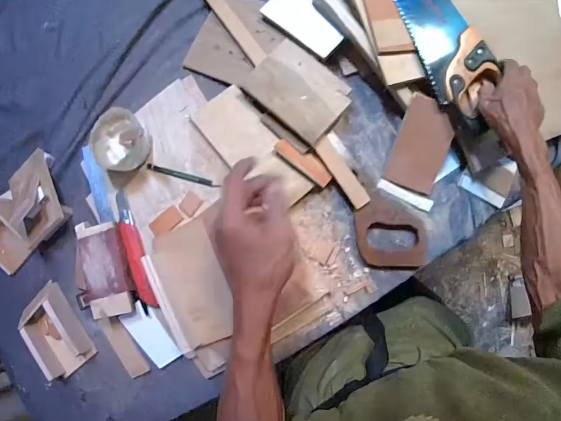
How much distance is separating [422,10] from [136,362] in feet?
2.365

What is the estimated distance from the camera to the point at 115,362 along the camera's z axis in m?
0.572

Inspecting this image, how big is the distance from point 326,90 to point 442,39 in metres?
0.190

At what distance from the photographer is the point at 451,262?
4.203 feet

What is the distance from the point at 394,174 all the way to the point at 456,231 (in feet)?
0.436

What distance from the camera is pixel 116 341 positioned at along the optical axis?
0.570 meters

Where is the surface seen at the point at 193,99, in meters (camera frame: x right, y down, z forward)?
(-0.140, -0.174, 0.559)

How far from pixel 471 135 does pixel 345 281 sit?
11.26 inches

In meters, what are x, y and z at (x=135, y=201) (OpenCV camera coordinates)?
(-0.227, -0.014, 0.550)

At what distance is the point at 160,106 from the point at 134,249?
0.228 m

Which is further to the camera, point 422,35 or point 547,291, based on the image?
point 422,35

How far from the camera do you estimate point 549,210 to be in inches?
12.99

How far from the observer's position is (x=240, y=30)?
1.803ft

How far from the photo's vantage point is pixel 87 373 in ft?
1.925

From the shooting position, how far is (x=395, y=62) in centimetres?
47.0

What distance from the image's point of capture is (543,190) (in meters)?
0.340

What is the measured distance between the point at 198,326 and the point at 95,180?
28.6 centimetres

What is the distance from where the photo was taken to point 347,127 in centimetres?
54.8

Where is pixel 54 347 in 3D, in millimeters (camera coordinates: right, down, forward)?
(-439, 262, 582)
